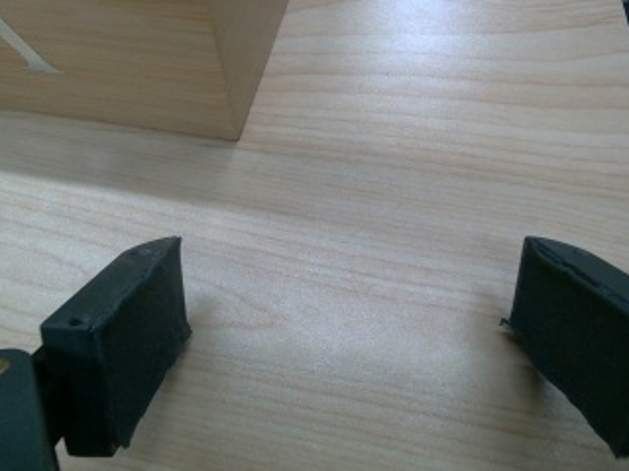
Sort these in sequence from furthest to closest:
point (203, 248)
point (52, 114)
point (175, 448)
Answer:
point (52, 114) > point (203, 248) > point (175, 448)

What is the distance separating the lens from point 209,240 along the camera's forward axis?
0.371ft

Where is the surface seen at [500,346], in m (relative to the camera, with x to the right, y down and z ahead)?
(0.043, 0.026, 0.100)

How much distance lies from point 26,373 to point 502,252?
104 mm

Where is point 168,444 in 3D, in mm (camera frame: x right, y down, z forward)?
(-31, 44, 90)

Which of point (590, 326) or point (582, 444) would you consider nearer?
point (590, 326)

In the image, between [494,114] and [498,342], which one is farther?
[494,114]

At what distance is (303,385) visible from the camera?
9.5 centimetres

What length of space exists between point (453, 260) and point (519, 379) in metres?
0.03

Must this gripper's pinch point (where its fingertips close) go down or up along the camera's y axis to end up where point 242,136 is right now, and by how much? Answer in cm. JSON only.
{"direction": "up", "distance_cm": 3.7}

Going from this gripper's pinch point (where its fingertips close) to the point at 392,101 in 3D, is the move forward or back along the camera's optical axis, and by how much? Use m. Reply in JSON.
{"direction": "forward", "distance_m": 0.025}

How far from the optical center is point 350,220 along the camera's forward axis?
116 mm

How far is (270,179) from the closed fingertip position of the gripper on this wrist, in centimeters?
3.3

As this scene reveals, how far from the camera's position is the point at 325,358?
9.8 cm

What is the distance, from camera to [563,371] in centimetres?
7.5

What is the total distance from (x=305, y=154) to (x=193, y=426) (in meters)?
0.08

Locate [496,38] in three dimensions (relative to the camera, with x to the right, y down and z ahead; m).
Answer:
(0.065, -0.071, 0.152)

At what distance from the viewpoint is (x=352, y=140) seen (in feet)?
0.42

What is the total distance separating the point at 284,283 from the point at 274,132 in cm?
5.0

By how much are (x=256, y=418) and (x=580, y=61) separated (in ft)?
0.51

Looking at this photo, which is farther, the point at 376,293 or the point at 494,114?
the point at 494,114

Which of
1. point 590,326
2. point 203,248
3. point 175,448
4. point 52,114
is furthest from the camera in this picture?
point 52,114

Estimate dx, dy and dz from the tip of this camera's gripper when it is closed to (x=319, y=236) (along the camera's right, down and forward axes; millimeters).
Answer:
(-7, -6, 1)

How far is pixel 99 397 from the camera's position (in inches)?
2.41

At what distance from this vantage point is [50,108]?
0.432 ft

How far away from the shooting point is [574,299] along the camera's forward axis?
0.234 ft
